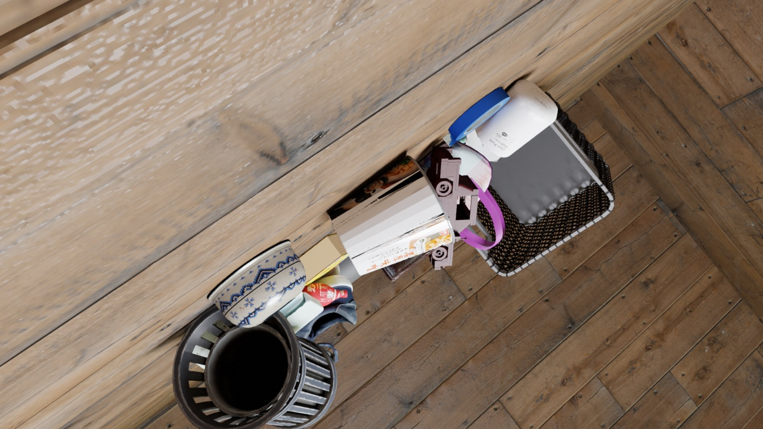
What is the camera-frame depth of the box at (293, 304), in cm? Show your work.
Opposite edges: (192, 352), (323, 308)
Physical size across the line of sight ~ 21.8 cm
Apparent size = sqrt((323 - 192)**2 + (352 - 308)**2) = 138 px
Focal length ~ 550 px
Distance = focal length * physical size / apparent size = 550 * 21.8 / 138 = 86.9 cm
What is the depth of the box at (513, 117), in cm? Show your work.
Opposite edges: (544, 91), (485, 157)
Physical size across the line of sight ~ 13.2 cm
Apparent size = sqrt((544 - 485)**2 + (157 - 91)**2) = 89 px
Distance = focal length * physical size / apparent size = 550 * 13.2 / 89 = 81.6 cm
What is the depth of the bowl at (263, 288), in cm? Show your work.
Opposite edges: (222, 314), (299, 258)
Physical size across the line of sight ~ 11.2 cm
Apparent size = sqrt((299 - 222)**2 + (314 - 258)**2) = 95 px
Distance = focal length * physical size / apparent size = 550 * 11.2 / 95 = 64.8 cm
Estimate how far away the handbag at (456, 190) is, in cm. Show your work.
Opposite edges: (439, 145), (492, 248)
Physical size across the line of sight ~ 17.7 cm
Apparent size = sqrt((492 - 439)**2 + (248 - 145)**2) = 116 px
Distance = focal length * physical size / apparent size = 550 * 17.7 / 116 = 83.9 cm
